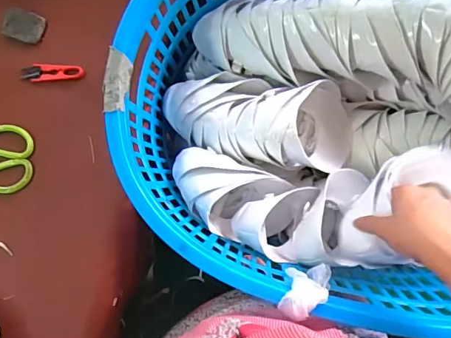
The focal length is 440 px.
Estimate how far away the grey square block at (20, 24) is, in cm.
66.0
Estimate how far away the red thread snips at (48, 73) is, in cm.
65.4
